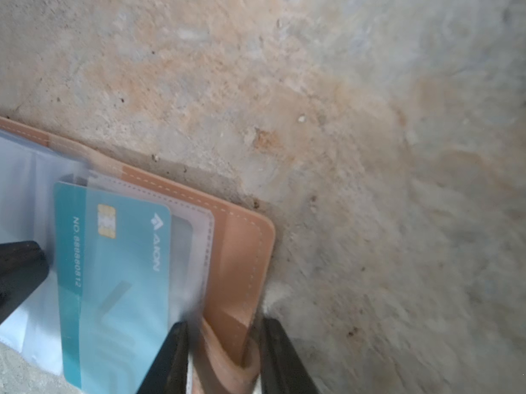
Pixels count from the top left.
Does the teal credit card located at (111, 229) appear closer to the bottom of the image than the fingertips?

No

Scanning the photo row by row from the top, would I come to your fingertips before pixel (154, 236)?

No

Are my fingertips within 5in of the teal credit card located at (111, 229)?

Yes

